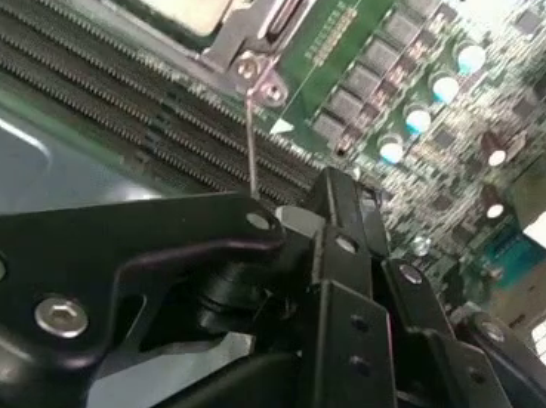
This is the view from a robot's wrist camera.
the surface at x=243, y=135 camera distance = 22.0 cm
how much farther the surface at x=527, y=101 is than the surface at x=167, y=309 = 9.1 cm
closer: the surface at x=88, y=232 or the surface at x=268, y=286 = The surface at x=88, y=232
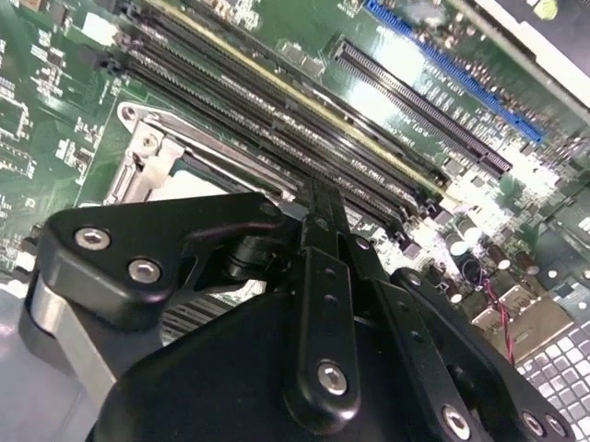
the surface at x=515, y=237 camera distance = 18.5 cm
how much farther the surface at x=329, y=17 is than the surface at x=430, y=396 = 6.8 cm
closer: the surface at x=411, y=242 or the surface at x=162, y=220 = The surface at x=162, y=220
